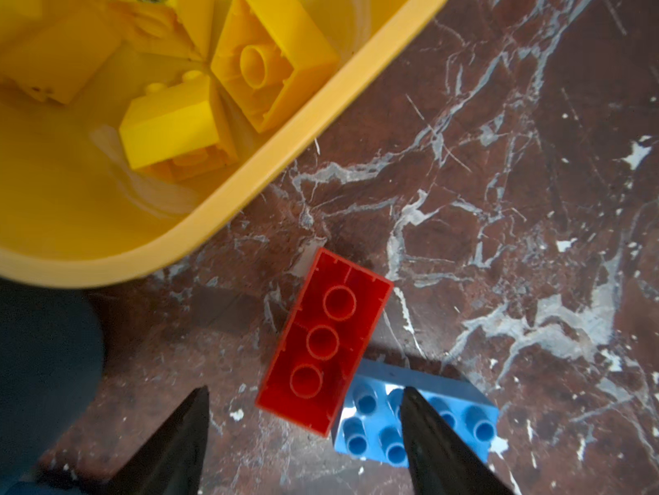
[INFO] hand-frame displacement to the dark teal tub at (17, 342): Left by 8.6 centimeters / up by 2.6 centimeters / forward by 0.2 centimeters
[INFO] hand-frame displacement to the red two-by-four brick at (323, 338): Right by 0.9 centimeters / up by 0.7 centimeters / forward by 2.2 centimeters
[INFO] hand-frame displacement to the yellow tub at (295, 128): Left by 0.1 centimeters / up by 8.2 centimeters / forward by 0.4 centimeters
